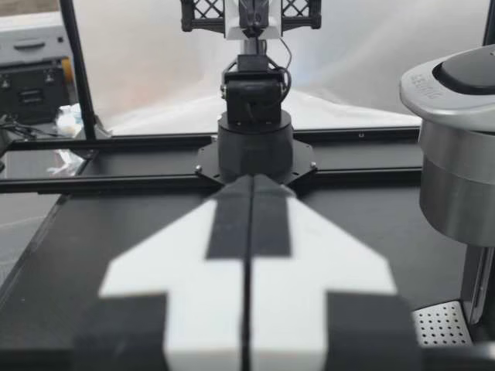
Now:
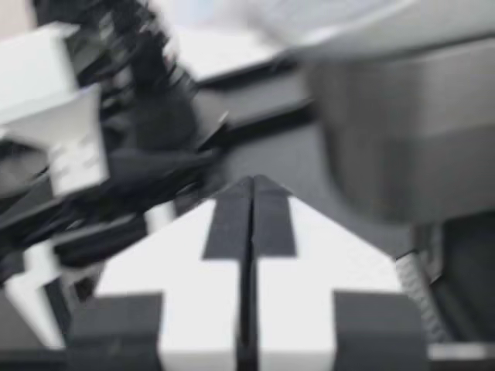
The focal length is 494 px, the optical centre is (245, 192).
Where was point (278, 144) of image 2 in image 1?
[352, 196]
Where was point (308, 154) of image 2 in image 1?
[376, 210]
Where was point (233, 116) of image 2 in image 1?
[318, 165]
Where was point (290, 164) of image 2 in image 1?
[360, 213]
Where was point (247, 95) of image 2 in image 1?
[332, 151]
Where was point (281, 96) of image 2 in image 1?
[361, 158]
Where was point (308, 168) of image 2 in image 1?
[375, 220]
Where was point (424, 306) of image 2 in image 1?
[455, 337]
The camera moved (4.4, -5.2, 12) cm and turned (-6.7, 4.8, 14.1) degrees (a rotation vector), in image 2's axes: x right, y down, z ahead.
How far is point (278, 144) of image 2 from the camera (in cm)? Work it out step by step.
In image 1: (352, 196)
Lens distortion: small
Without the rotation = (352, 196) rotated by (6.7, -4.8, -14.1) degrees = (301, 118)
Shift in y = 118 - 144 = -26 px
Pixels from centre = 118 - 192 = -74 px
Depth = (focal length × move down - pixels from centre × move ahead) / shift = (494 × (-5.2) - (-74) × 12) / (-26) = (-2568.8 - (-888)) / (-26) = -1680.8 / (-26) = 64.6 cm
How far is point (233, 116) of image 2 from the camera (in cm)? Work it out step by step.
In image 1: (318, 165)
Lens distortion: small
Without the rotation = (318, 165) rotated by (6.7, -4.8, -14.1) degrees = (261, 95)
Shift in x = 261 - 233 = 28 px
Pixels from centre = 261 - 245 = 16 px
Depth = (focal length × move right - pixels from centre × move ahead) / shift = (494 × 4.4 - 16 × 12) / 28 = (2173.6 - 192) / 28 = 1981.6 / 28 = 70.8 cm
